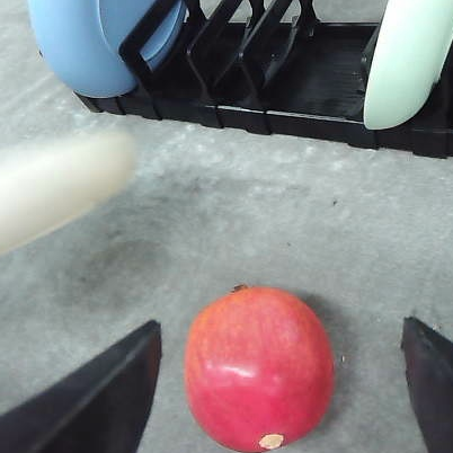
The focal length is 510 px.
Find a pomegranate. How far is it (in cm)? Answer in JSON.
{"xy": [259, 355], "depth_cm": 23.0}
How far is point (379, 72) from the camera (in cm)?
24.5
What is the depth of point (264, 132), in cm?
40.8
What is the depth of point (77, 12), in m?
0.365
